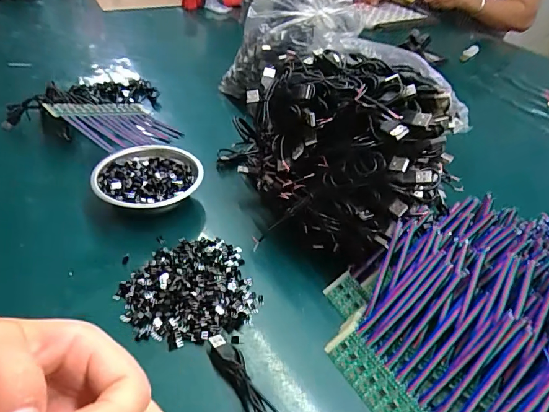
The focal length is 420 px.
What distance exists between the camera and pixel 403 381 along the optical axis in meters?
0.33

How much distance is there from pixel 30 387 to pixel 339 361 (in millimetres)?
263

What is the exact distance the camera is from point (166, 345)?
1.185 ft

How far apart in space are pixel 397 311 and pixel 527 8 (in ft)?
4.23

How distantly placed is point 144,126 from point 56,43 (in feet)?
1.80

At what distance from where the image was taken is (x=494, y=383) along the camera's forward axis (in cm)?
30.0

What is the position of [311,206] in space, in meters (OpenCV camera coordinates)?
(0.037, 0.001, 0.417)

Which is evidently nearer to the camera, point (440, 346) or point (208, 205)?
point (440, 346)

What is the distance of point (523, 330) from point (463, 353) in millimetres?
44

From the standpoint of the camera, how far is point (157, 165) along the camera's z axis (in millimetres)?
544

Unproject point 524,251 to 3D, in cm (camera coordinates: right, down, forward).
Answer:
(19.3, 3.5, 33.0)

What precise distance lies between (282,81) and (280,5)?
0.919ft

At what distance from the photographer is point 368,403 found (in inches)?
13.11

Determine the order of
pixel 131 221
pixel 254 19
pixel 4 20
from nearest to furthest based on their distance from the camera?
pixel 131 221
pixel 254 19
pixel 4 20

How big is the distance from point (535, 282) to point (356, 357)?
0.485ft

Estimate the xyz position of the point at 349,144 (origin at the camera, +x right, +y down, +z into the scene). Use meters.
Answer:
(0.071, -0.058, 0.402)

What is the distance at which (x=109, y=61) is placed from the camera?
2.986 feet

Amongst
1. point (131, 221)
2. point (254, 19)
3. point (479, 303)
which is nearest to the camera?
point (479, 303)

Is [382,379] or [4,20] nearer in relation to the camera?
[382,379]

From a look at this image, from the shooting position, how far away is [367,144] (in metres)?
0.39

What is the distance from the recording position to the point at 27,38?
101.7 centimetres

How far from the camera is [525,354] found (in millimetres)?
296

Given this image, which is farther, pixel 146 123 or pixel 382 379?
pixel 146 123
